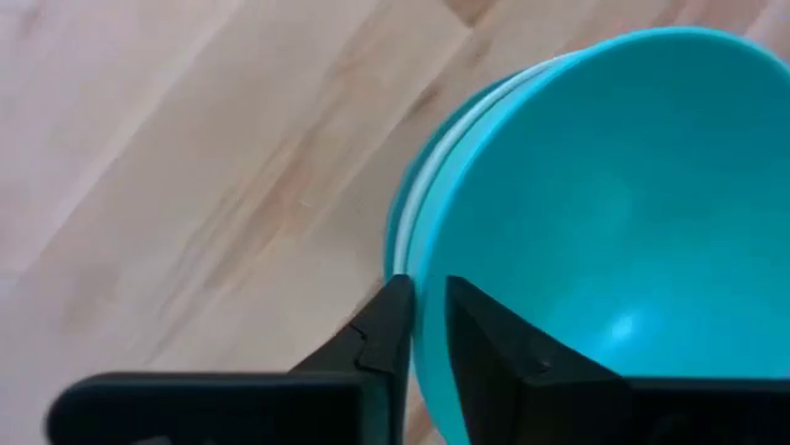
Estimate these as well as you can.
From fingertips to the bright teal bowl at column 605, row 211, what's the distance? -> about 0.099 m
